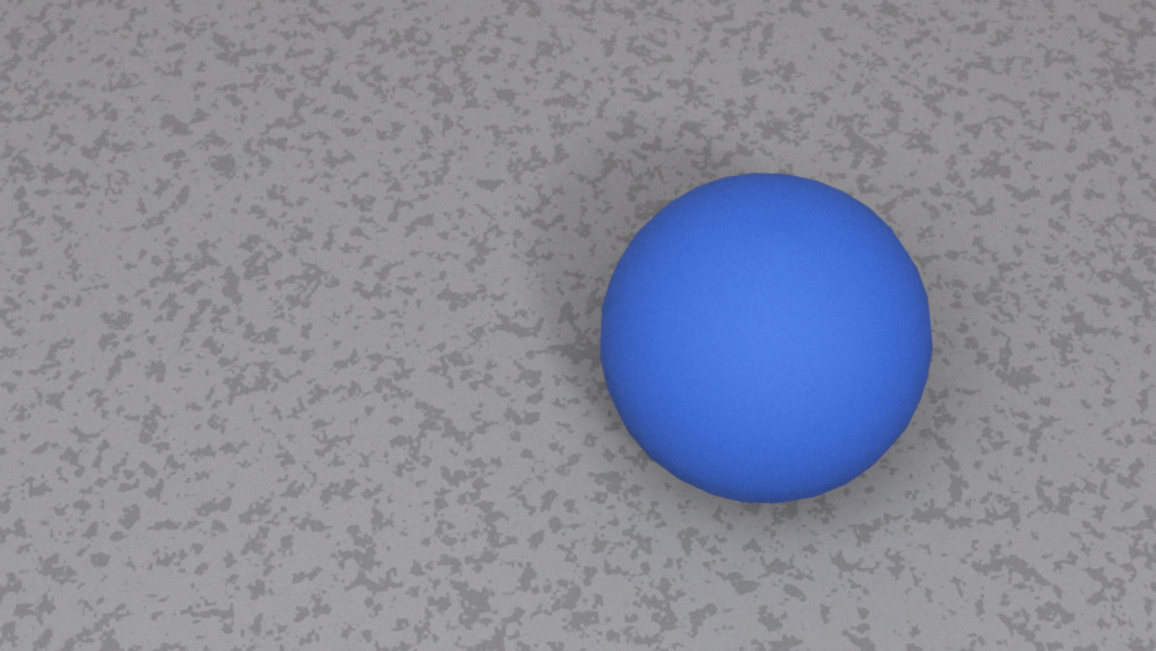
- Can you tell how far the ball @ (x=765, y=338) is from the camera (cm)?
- 26.3 centimetres
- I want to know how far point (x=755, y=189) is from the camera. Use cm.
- 27.7 centimetres
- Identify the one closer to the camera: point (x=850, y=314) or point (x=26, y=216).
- Point (x=850, y=314)
